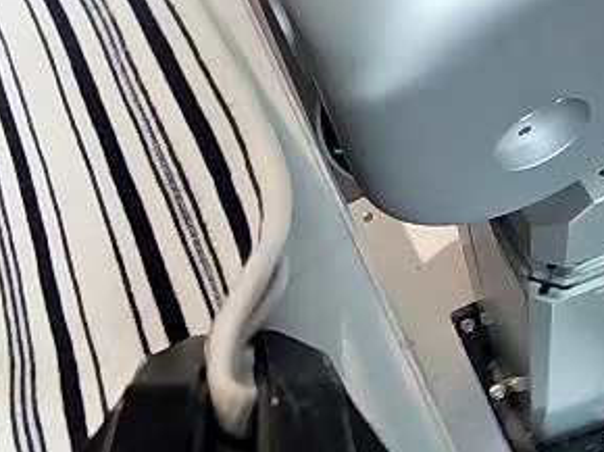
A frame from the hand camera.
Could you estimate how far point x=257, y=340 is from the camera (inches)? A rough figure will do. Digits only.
3

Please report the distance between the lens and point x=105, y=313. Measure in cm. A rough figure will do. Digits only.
12

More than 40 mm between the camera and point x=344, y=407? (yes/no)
Yes.

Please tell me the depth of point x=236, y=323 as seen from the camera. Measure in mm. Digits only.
84

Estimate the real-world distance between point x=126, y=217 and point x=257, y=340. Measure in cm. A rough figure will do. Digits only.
6

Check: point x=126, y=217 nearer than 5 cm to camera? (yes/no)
No.

